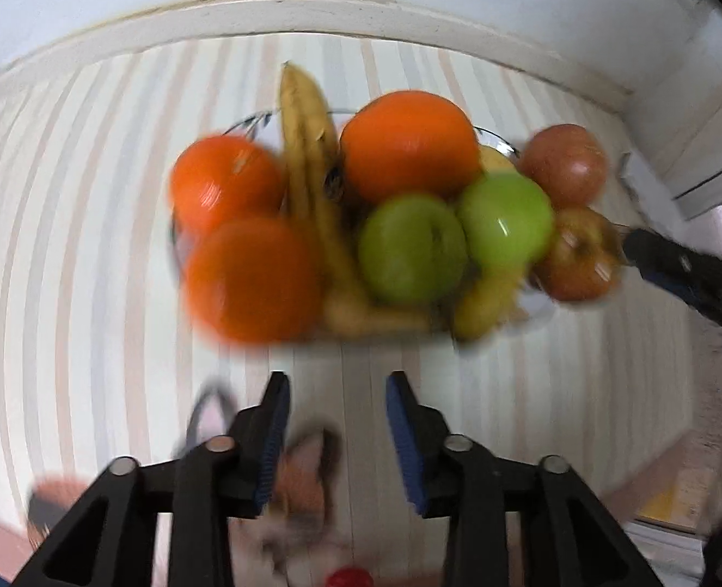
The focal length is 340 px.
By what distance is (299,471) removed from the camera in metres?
0.182

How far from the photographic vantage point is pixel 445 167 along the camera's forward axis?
167 millimetres

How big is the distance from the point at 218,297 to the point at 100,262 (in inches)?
5.48

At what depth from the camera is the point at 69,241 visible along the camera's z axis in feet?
0.589

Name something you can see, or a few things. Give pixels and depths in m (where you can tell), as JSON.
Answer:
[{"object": "glass bowl", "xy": [534, 307]}, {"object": "cat", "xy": [300, 511], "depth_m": 0.175}]

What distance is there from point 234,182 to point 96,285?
134 millimetres

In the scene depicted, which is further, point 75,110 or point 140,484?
point 75,110

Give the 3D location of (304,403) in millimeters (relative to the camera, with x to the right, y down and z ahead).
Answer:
(-34, 67, 193)

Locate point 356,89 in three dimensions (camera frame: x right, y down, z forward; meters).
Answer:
(-0.001, -0.180, 0.255)

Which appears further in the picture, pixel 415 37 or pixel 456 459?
pixel 415 37

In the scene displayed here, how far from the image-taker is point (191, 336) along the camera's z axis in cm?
18.8

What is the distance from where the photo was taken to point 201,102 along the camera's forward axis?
22.5 cm

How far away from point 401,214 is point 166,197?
169mm

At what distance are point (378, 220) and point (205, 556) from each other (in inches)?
5.85

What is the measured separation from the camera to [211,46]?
24.0cm

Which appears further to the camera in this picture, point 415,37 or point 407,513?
point 415,37

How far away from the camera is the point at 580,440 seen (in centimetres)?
22.5

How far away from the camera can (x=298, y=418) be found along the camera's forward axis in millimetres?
190
